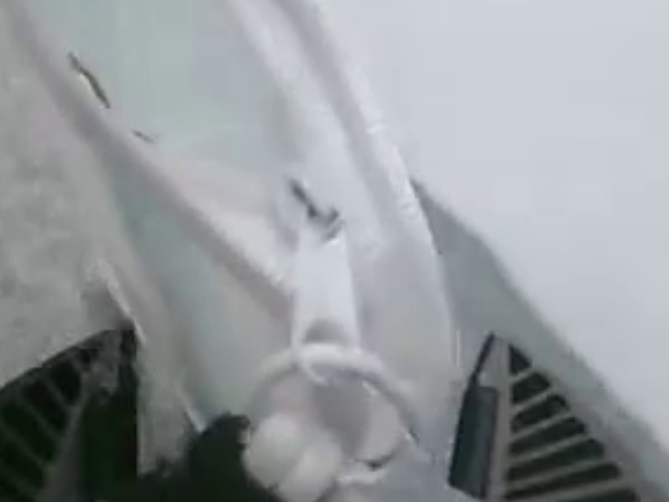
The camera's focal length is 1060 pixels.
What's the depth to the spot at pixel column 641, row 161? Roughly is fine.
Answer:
46 centimetres
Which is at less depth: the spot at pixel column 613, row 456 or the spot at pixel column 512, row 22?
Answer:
the spot at pixel column 613, row 456
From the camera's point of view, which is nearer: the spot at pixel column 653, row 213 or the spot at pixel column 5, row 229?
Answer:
the spot at pixel column 5, row 229
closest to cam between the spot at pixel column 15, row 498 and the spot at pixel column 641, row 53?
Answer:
the spot at pixel column 15, row 498
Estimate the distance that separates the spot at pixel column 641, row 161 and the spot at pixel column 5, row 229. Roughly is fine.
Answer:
26 centimetres
